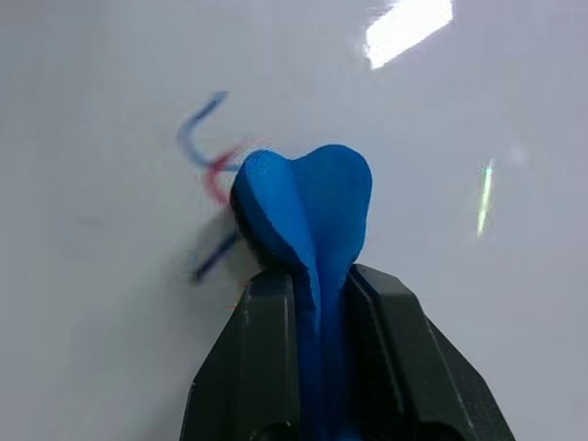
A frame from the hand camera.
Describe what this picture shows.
A dark gripper holds a soft blue item over a shiny white surface with blue and red marks on it.
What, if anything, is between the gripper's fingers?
A soft blue object with a two-lobed end
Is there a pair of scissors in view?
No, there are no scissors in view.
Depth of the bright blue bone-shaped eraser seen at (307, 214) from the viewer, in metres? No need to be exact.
0.10
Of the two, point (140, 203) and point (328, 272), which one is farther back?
point (140, 203)
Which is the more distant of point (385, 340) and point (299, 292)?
point (299, 292)
